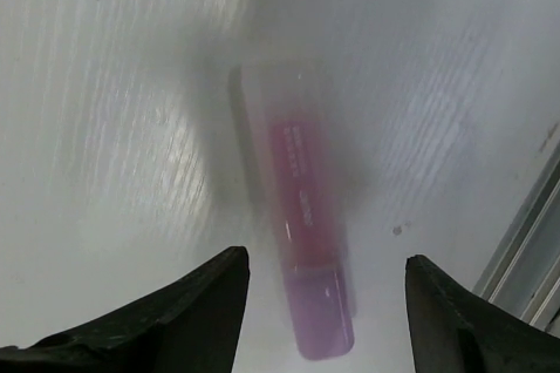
[INFO] TCP lateral offset to the lilac stick at [294, 194]: 0.5 in left.
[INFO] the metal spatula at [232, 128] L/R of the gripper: Not in the image.
